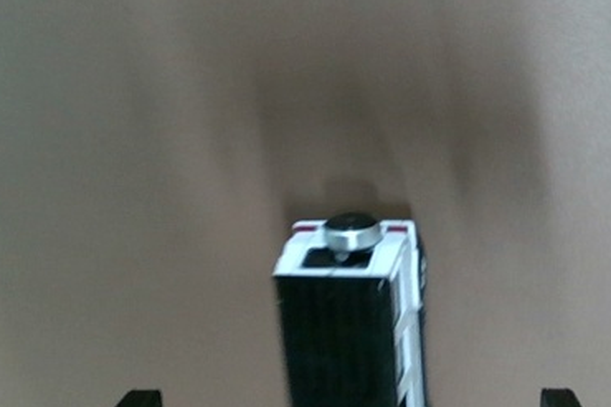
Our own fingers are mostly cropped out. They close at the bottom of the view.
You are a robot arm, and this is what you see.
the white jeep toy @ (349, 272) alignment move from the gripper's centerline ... Left by 5 millimeters / up by 18 millimeters.
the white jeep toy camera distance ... 224 millimeters.
